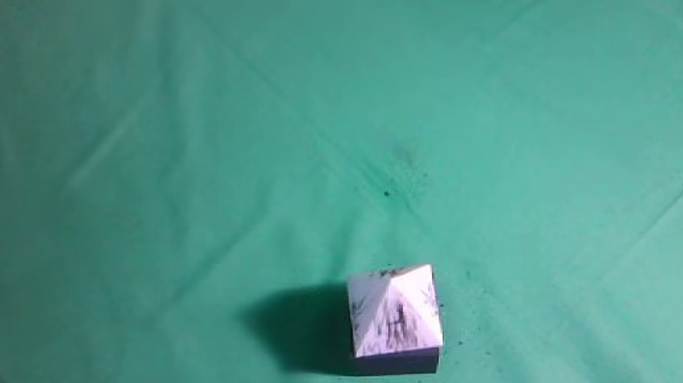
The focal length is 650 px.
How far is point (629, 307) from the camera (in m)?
0.51
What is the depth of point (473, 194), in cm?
54.8
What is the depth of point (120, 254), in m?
0.53
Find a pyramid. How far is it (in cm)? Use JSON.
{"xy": [395, 322], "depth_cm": 42.7}
